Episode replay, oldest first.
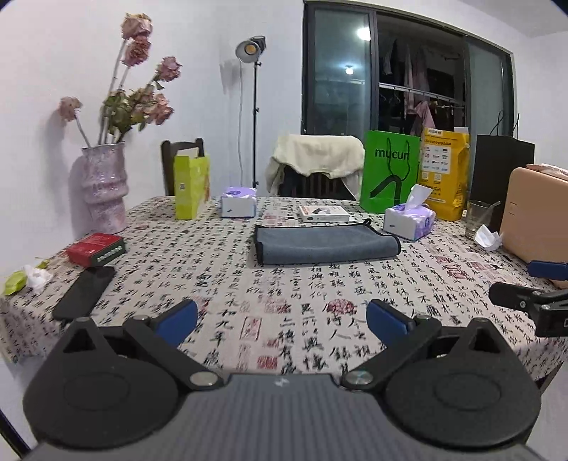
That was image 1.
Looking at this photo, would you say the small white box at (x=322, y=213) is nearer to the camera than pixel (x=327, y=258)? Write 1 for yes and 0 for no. 0
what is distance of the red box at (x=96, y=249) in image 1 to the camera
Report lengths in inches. 17in
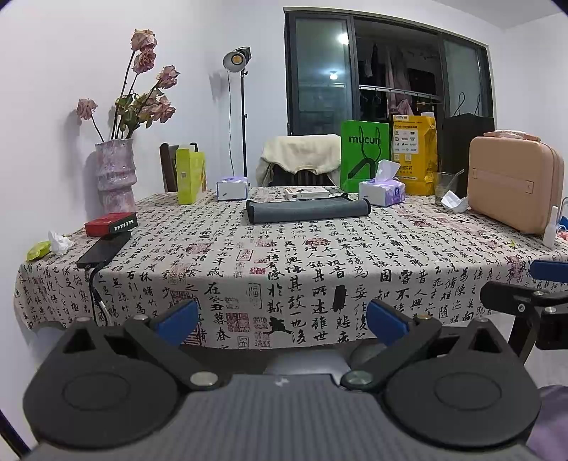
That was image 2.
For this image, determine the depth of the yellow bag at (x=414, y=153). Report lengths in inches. 34in
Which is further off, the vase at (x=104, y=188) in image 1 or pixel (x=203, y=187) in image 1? Pixel (x=203, y=187) in image 1
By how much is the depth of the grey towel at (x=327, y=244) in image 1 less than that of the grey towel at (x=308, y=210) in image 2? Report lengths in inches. 4in
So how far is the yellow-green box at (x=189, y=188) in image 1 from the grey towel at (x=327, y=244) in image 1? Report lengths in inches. 16in
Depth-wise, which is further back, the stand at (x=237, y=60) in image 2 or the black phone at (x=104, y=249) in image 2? The stand
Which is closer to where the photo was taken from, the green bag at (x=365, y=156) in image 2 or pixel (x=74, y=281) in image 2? Pixel (x=74, y=281) in image 2
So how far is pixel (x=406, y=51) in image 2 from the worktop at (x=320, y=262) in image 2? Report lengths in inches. 167in
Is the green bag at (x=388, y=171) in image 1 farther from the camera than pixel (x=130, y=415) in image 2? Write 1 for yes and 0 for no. 1
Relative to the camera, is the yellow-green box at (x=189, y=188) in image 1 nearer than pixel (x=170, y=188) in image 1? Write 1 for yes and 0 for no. 1
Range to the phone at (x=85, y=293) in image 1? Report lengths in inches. 13in
